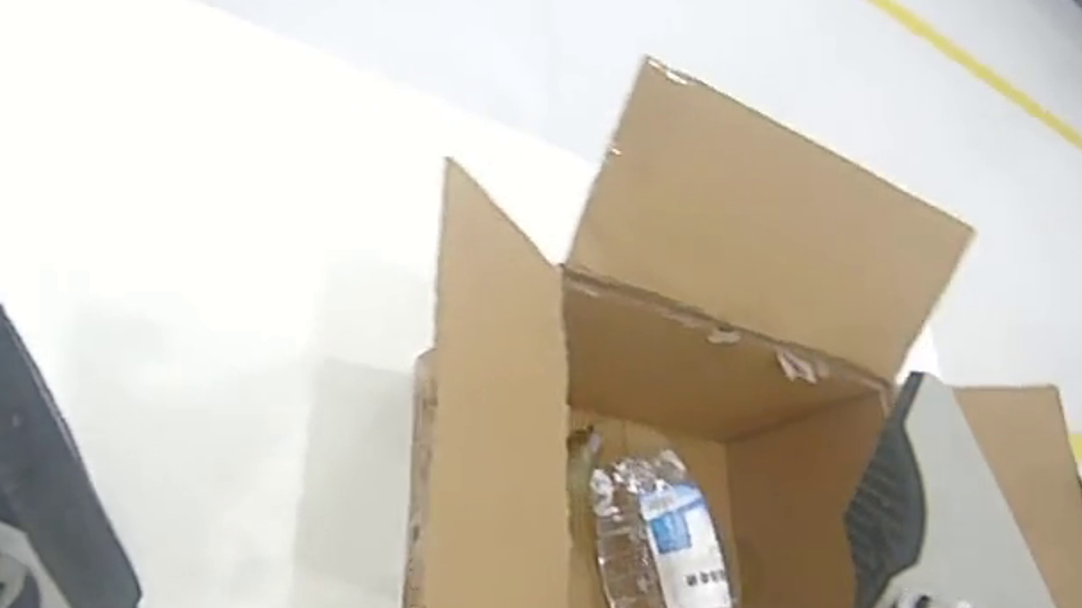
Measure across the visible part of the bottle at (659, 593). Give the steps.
Real span ~ 8.3 cm
Edge pixels: (609, 606), (727, 576)
Span in the image = sqrt((727 - 609)**2 + (606 - 576)**2) = 122 px
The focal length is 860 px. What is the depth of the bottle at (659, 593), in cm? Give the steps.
Distance from the camera = focal length * real span / span in the image = 860 * 8.3 / 122 = 58.5 cm
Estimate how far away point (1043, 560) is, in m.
0.56
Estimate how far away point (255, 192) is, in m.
0.56
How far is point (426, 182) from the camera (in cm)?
63.9
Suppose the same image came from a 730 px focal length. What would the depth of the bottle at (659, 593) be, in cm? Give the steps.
Distance from the camera = focal length * real span / span in the image = 730 * 8.3 / 122 = 49.7 cm
